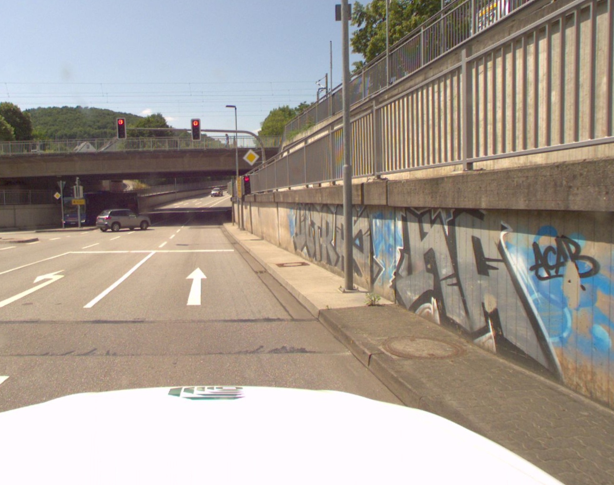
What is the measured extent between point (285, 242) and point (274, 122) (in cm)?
6763

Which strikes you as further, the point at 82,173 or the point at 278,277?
the point at 82,173

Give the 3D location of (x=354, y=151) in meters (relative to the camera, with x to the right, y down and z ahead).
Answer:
(0.75, -1.59, 8.43)

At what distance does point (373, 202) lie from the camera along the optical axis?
719 centimetres

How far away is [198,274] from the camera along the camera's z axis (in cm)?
1071

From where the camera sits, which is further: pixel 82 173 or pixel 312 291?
pixel 82 173

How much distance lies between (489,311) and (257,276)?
258 inches

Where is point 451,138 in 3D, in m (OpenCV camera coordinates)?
(1.48, -1.12, 5.40)

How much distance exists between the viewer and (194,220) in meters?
45.4

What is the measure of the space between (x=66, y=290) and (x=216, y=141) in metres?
36.7

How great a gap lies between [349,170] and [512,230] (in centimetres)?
463

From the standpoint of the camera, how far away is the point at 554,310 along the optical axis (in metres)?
4.06

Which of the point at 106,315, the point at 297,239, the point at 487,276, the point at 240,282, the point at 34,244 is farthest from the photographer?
the point at 34,244

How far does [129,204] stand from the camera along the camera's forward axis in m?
46.1

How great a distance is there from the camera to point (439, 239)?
18.5ft

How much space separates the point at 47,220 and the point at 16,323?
38227 mm

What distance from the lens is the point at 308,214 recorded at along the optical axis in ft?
39.0

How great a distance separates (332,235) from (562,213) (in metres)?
6.08

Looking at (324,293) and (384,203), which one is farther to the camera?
(324,293)

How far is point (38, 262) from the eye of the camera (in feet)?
41.6

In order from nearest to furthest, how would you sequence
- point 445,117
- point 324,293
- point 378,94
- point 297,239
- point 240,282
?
point 445,117, point 378,94, point 324,293, point 240,282, point 297,239

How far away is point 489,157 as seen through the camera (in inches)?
186

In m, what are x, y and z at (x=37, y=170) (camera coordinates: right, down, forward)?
(-24.08, -6.31, 36.41)
